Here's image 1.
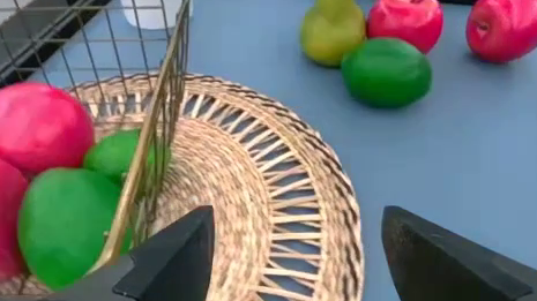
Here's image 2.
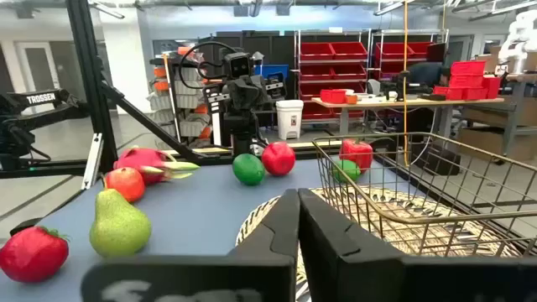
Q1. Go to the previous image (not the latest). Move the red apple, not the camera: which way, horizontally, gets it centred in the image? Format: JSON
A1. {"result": "left"}

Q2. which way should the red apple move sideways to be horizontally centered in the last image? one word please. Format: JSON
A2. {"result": "right"}

